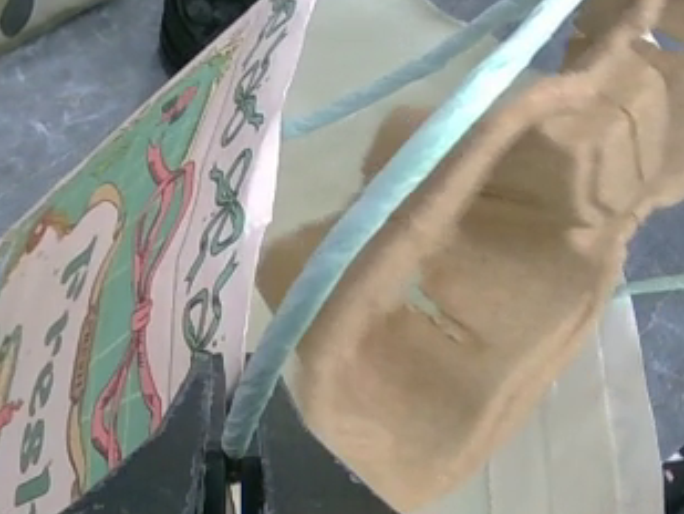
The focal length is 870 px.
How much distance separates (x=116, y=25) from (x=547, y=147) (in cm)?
43.7

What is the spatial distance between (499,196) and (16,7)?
0.389 m

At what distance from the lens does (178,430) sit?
10.5 cm

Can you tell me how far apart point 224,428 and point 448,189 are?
87 mm

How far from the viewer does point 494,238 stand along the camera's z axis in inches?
9.40

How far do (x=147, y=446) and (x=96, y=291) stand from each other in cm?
12.7

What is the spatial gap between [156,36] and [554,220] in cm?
41.4

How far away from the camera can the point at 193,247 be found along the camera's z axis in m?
0.180

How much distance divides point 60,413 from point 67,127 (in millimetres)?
348

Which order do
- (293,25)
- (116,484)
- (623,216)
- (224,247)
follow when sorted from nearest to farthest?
(116,484), (224,247), (293,25), (623,216)

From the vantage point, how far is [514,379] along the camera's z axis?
23.5cm

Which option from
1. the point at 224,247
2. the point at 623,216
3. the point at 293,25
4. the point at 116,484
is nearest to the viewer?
the point at 116,484

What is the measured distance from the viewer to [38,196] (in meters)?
0.489

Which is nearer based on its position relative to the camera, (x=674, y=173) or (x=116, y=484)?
(x=116, y=484)

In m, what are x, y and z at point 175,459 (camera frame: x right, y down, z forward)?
(-0.018, 0.022, 0.095)

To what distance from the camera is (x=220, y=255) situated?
168 mm

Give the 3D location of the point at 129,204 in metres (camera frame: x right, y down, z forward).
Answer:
(-0.057, -0.014, 0.227)

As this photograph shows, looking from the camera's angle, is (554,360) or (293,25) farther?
(554,360)

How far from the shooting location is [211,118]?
209mm

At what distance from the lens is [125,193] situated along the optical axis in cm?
23.4

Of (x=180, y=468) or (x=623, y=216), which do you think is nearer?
(x=180, y=468)

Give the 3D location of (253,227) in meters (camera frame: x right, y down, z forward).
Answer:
(-0.017, -0.006, 0.165)

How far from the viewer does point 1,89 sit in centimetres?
51.1
